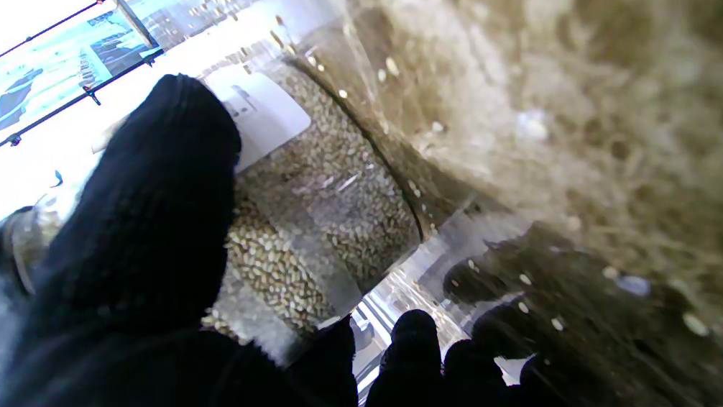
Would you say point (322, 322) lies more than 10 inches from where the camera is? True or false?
False
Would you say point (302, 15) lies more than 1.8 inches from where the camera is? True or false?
True
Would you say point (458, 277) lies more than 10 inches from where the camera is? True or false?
False
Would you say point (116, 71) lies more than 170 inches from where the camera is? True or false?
False
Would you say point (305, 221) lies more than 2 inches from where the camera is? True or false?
True
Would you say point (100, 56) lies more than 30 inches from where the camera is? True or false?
True
